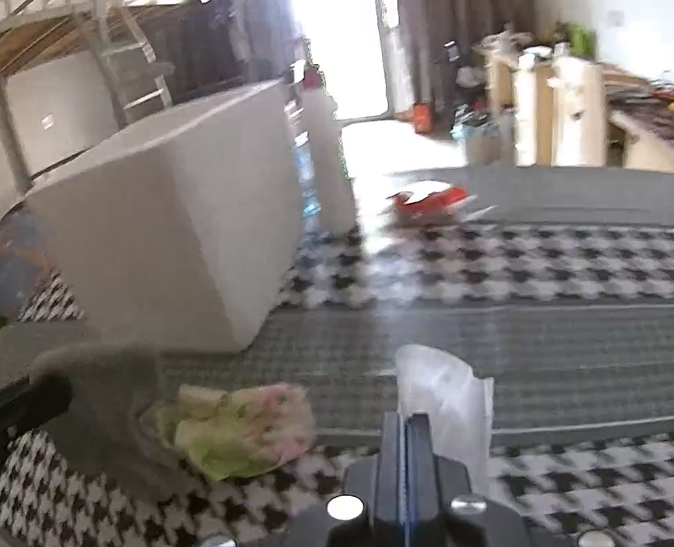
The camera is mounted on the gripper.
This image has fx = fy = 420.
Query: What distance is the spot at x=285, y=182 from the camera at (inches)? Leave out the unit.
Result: 13.9
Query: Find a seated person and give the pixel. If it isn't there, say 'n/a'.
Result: n/a
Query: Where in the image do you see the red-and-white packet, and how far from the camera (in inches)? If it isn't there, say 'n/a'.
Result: x=426, y=199, 15.3 inches
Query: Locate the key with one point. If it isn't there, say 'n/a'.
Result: n/a
